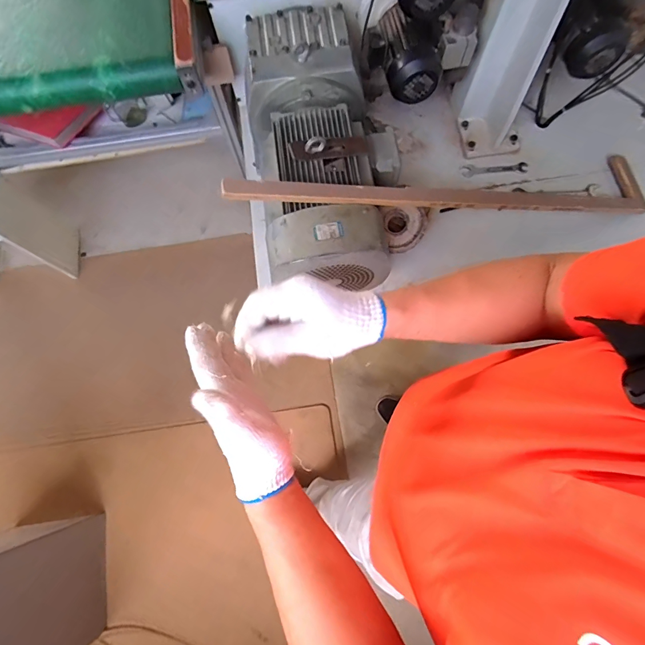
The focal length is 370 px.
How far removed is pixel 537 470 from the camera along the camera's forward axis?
23.9cm

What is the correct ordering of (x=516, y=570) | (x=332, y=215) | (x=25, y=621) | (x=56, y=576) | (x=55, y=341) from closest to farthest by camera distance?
1. (x=516, y=570)
2. (x=332, y=215)
3. (x=25, y=621)
4. (x=56, y=576)
5. (x=55, y=341)

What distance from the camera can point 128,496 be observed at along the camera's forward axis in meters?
1.371

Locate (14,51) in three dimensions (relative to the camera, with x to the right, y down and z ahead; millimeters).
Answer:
(-673, -591, 811)

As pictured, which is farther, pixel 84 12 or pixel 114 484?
pixel 114 484

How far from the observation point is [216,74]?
1.003 m

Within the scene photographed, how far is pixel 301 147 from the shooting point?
711 mm

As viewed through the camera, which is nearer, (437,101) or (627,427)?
(627,427)

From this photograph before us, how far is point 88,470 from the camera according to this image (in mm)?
1405

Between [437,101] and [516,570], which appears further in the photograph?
[437,101]

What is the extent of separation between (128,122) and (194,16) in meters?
0.618

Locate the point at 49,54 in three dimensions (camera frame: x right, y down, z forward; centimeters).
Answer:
(-59.3, -58.2, 80.7)

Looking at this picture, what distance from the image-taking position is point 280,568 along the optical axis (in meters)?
0.340

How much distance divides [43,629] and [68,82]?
1504 mm

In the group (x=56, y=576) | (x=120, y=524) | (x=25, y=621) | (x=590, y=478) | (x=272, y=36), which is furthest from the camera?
(x=120, y=524)

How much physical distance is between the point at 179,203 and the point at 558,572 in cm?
178.6

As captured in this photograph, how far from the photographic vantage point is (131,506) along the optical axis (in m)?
1.361

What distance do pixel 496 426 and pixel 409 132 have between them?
3.447 ft

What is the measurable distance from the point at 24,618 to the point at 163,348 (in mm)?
911

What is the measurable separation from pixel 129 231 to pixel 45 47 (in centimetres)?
97.5

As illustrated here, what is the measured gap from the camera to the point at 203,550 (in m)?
1.344

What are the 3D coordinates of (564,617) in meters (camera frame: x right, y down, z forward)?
(0.125, 0.152, 0.191)

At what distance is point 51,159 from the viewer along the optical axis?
1.324 m
